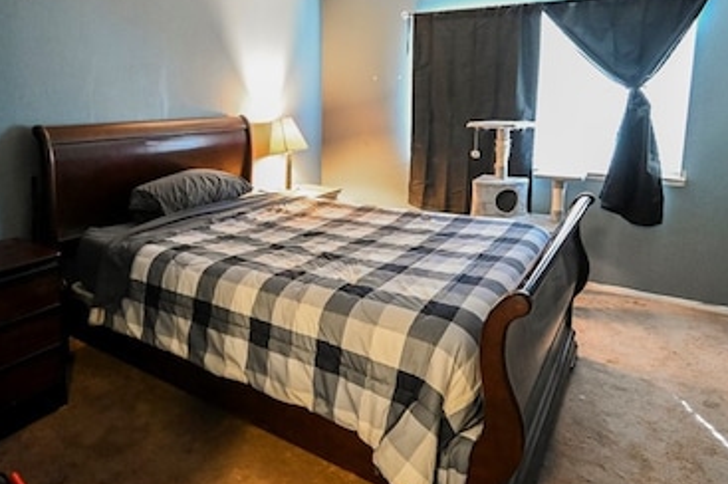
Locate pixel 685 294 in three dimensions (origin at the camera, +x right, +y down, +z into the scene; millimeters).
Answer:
(2089, 304, 3820)

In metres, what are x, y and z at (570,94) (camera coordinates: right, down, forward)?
(1.50, -1.13, 3.90)

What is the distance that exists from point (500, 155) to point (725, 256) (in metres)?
1.48

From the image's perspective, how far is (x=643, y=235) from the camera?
383 centimetres

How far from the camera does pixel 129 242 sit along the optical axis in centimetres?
229

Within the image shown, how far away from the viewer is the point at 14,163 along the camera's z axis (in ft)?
7.53

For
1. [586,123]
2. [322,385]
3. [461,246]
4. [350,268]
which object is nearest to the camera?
[322,385]

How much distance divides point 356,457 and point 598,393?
142cm

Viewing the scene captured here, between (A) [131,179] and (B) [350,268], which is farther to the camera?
(A) [131,179]

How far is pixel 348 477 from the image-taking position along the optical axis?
201cm

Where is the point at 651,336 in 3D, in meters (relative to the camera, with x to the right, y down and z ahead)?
(1.64, 0.51, 3.36)

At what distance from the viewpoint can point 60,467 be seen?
189cm

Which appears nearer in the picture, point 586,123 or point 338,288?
point 338,288

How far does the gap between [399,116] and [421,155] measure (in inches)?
16.6

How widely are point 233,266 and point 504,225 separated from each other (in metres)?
1.55

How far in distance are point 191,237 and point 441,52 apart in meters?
2.70

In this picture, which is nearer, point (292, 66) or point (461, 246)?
point (461, 246)

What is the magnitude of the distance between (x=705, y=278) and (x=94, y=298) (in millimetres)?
3782

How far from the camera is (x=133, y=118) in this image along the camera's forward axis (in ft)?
9.45

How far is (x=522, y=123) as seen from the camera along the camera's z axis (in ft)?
12.3

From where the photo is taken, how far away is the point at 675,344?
129 inches

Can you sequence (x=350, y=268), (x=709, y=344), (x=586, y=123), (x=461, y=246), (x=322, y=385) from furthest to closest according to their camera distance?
(x=586, y=123)
(x=709, y=344)
(x=461, y=246)
(x=350, y=268)
(x=322, y=385)

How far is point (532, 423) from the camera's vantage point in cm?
196
